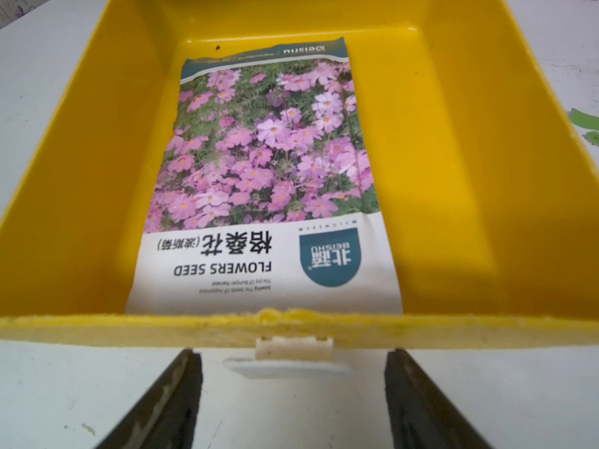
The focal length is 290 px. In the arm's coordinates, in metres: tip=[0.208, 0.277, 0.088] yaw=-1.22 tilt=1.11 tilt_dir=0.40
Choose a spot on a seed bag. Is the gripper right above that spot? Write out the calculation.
Seed bag: at (265, 226)
Spot straight below the gripper: (300, 393)
Offset right in the image ≈ -0.010 m
Offset up in the image ≈ 0.053 m
Image right, in the arm's axes = (cos(yaw), sin(yaw)) = (cos(-1.22), sin(-1.22)) = (0.344, -0.939)
Image up, in the arm's axes = (-sin(yaw), cos(yaw)) = (0.939, 0.344)
Move = offset right × image right + offset up × image up = -0.010 × (0.344, -0.939) + 0.053 × (0.939, 0.344) = (0.046, 0.028) m
Target = tip + move = (0.208, 0.277) + (0.046, 0.028) = (0.254, 0.305) m
Distance to move = √(0.046² + 0.028²) = 0.054 m
Lined up (within 0.02 m)? 0.054 ≥ 0.02, so no
